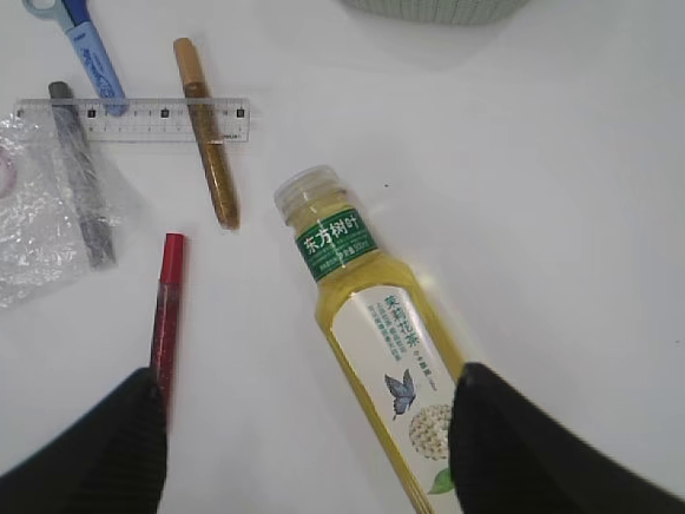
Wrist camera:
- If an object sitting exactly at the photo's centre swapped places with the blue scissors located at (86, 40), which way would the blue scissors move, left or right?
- right
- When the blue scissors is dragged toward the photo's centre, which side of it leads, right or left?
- right
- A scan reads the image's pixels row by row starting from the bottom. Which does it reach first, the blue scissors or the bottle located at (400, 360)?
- the bottle
